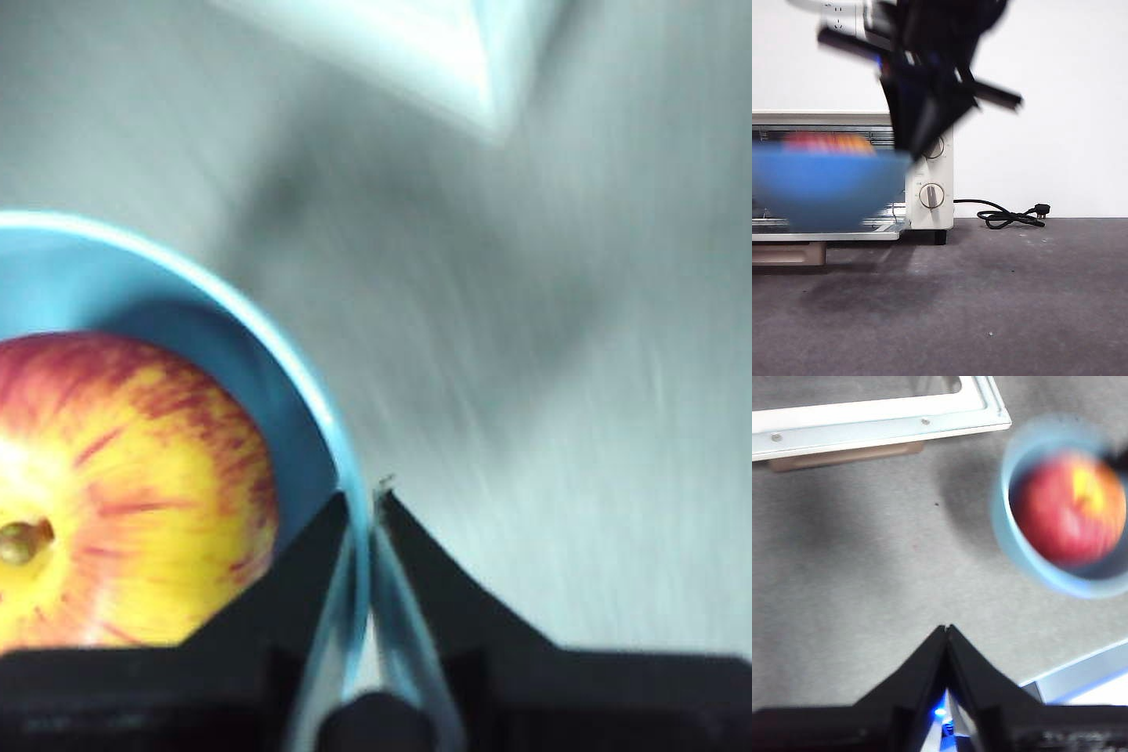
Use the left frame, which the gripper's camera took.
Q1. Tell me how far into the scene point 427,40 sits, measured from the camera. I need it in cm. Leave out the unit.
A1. 21.3

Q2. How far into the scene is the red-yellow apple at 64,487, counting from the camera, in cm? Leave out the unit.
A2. 12.2

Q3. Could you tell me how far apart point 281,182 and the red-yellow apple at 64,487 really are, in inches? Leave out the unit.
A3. 5.3

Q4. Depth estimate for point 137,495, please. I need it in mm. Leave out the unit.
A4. 123

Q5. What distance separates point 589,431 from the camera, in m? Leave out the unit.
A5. 0.223

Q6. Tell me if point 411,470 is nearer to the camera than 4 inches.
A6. no

